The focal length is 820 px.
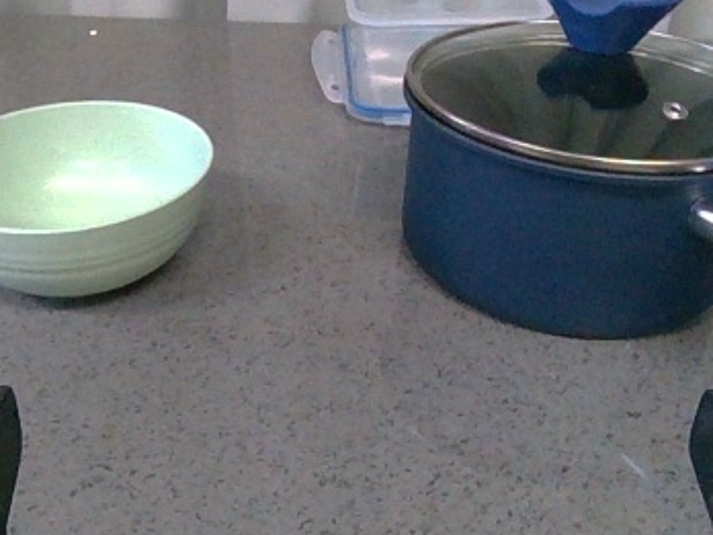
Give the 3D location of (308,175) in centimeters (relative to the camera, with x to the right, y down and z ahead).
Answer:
(-2.9, -5.5, 48.3)

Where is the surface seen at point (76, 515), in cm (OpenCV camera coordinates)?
(-9.4, 8.4, 27.1)

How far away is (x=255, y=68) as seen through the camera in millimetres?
629

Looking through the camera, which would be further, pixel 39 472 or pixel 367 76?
pixel 367 76

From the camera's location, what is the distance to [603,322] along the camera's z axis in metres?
0.360

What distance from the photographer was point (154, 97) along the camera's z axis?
57.6cm

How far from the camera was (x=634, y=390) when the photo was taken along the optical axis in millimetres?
343

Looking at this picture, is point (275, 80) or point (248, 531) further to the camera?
point (275, 80)

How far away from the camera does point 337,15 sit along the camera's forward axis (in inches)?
29.09

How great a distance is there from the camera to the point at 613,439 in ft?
1.045

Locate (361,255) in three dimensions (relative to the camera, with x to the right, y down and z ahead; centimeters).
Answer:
(0.2, -0.7, 41.5)

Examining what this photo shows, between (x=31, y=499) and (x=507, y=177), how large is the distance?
21.5 centimetres

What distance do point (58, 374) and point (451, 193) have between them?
0.601ft

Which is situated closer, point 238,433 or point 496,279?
point 238,433

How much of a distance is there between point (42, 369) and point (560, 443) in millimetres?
207

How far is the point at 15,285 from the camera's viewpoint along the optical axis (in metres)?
0.341

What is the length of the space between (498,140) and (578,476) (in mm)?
129

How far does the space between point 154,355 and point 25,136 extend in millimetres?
152

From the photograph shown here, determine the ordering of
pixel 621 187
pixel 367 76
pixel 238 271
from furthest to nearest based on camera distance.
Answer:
pixel 367 76
pixel 238 271
pixel 621 187

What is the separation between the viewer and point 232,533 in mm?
269

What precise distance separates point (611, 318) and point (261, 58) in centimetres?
39.5

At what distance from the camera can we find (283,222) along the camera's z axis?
1.431ft

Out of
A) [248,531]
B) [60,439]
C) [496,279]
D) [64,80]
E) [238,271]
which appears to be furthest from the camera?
[64,80]
